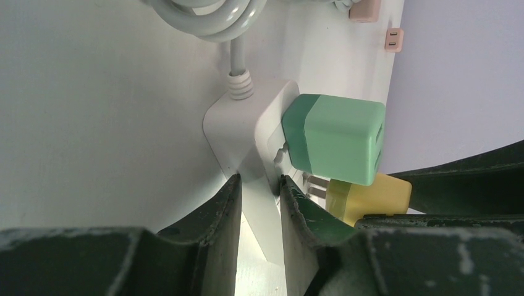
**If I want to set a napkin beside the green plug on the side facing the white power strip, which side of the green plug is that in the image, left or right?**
Left

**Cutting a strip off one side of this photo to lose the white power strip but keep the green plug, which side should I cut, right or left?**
Left

